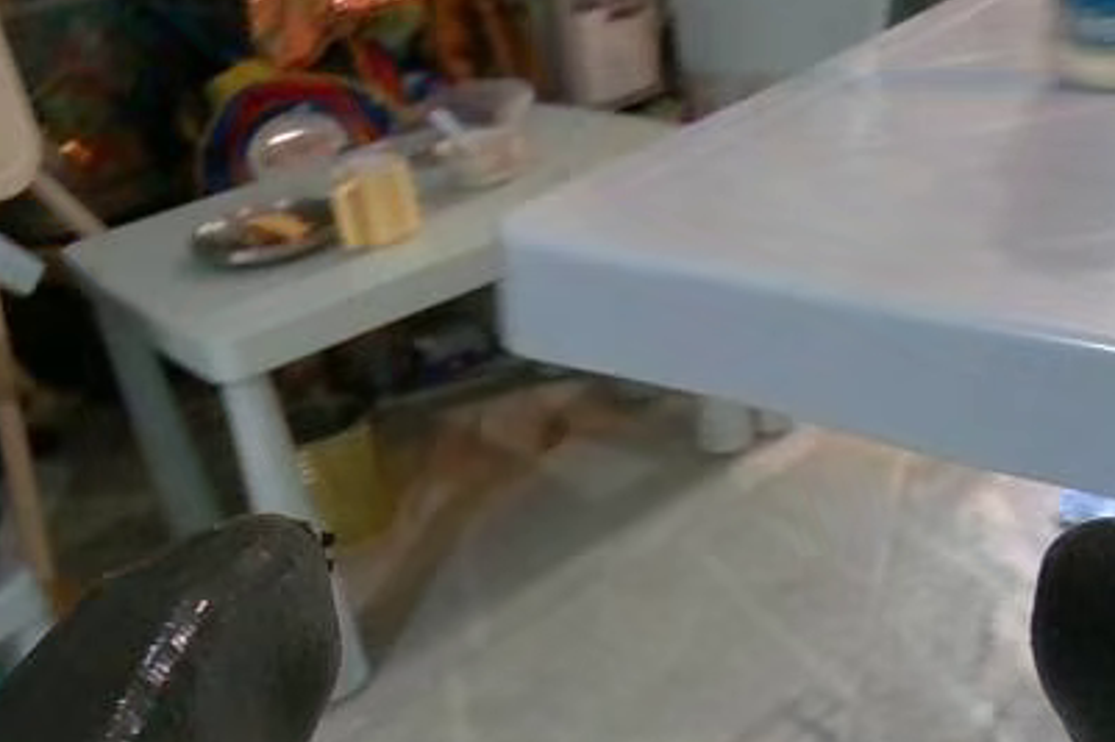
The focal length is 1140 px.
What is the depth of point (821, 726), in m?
1.21
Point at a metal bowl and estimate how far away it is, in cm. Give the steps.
Pixel: (259, 234)
Opposite edges: (196, 247), (335, 220)
Span in pixels = √((335 - 196)² + (247 - 220)²) = 142 px
Real span ≈ 15.4 cm
Distance = focal length · real span / span in pixels = 1140 · 15.4 / 142 = 123.6 cm
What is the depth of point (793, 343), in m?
0.32
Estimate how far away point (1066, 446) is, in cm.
27.9
